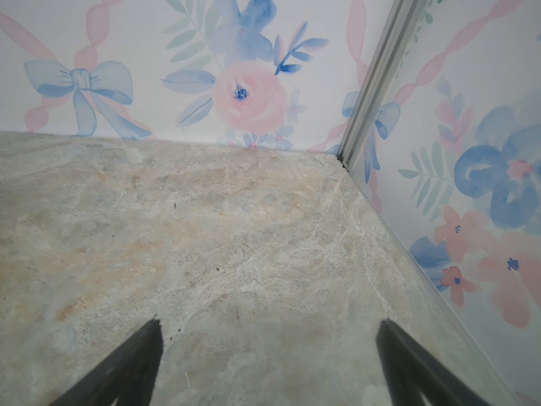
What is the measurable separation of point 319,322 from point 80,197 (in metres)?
0.318

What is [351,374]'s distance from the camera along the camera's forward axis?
0.198m

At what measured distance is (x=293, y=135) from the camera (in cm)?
50.1

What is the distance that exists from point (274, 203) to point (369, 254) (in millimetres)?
147

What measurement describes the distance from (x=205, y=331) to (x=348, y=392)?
13.0cm

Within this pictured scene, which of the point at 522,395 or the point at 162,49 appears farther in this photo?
the point at 162,49

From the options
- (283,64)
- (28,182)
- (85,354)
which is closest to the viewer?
(85,354)

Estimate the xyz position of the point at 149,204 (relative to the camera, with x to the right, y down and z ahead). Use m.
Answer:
(-0.159, 0.001, 0.302)

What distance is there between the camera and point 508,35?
0.255 metres

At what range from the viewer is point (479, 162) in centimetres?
28.4

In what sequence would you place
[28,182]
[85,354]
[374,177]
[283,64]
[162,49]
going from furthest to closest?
[374,177], [283,64], [162,49], [28,182], [85,354]

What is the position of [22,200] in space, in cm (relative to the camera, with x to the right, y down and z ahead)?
(-29.5, -0.3, 27.4)

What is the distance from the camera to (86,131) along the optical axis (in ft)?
1.356

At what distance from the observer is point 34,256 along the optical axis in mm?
227

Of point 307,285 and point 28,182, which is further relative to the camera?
point 28,182

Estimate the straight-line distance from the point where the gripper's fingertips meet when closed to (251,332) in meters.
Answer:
0.131

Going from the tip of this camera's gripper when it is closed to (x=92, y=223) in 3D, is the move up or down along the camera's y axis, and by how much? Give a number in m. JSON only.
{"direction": "up", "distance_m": 0.028}

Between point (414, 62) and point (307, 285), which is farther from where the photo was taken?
point (414, 62)

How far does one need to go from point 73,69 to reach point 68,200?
0.700 ft

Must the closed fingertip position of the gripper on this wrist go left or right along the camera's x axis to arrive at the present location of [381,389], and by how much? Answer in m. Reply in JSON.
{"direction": "right", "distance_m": 0.094}

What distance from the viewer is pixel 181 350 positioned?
191 mm

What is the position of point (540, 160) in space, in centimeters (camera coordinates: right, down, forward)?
(27.9, -4.1, 23.1)

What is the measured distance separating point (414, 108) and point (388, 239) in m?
0.213

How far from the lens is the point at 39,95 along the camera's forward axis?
0.367 m

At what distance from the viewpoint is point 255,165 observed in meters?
0.410

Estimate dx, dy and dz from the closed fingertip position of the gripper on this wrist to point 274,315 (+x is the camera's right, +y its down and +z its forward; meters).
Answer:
(0.004, 0.053, 0.129)

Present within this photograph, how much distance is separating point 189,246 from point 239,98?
292 millimetres
